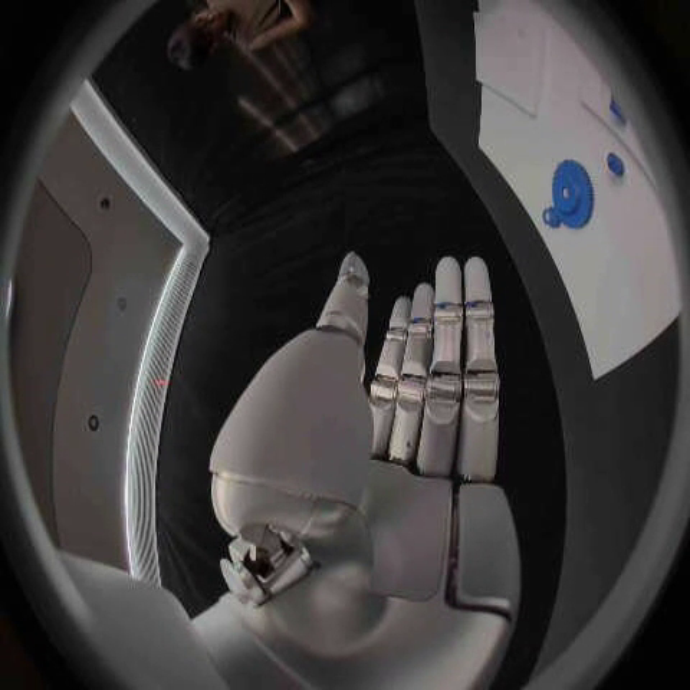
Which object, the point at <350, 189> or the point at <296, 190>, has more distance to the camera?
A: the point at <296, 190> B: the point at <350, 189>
A
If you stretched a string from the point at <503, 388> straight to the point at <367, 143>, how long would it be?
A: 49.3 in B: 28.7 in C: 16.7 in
A
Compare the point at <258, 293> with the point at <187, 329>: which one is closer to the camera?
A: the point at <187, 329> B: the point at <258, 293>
B
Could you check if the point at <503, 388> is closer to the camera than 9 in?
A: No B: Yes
A
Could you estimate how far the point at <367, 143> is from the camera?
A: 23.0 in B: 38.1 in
B
